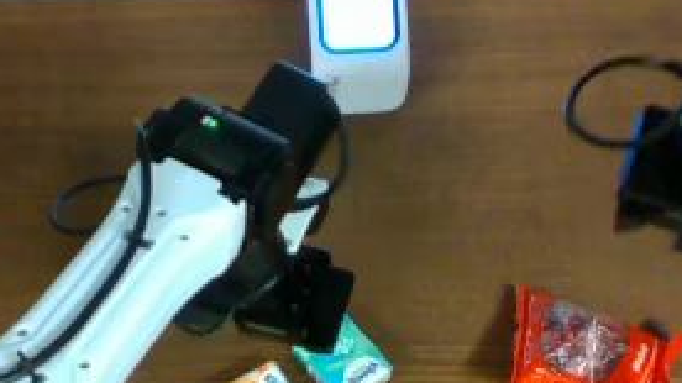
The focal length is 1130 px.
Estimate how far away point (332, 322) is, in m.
0.780
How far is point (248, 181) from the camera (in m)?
0.592
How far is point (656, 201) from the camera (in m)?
0.698
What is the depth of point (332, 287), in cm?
79.8
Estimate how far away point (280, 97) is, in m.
0.687
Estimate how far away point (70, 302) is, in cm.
53.4
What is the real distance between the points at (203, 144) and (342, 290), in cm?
22.3
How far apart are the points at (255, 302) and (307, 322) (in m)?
0.039
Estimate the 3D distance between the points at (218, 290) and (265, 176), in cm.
15.4
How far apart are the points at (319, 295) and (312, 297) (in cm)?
0.5
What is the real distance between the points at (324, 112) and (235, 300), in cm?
13.5
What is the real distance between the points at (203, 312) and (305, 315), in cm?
7.0
